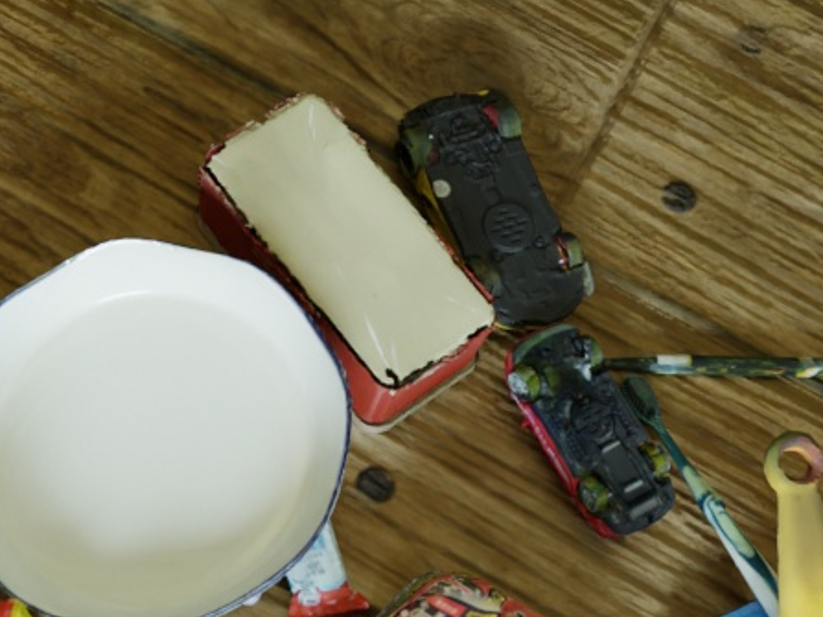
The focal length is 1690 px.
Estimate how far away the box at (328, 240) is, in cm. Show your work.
Endpoints: (240, 128), (446, 387)
Real span: about 17.7 cm
Apparent span = sqrt((446 - 240)^2 + (387 - 128)^2) = 331 px
Distance from the camera = focal length * real span / apparent span = 1690 * 17.7 / 331 = 90.4 cm
